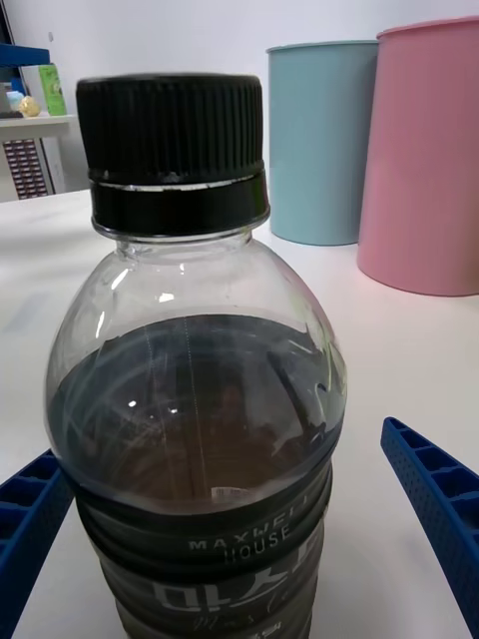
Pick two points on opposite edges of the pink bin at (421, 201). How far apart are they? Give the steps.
Actual size ≈ 22.7 cm
Edge pixels: (418, 24), (418, 292)
Size in the image = 292 - 24 = 268 px
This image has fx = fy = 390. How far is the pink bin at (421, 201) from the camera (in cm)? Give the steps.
Distance from the camera = focal length · actual size / size in the image = 390 · 22.7 / 268 = 33.0 cm
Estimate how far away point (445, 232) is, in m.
0.362
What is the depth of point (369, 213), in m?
0.412
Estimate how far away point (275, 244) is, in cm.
53.9
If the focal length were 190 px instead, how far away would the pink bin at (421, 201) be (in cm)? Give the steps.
Distance from the camera = focal length · actual size / size in the image = 190 · 22.7 / 268 = 16.1 cm
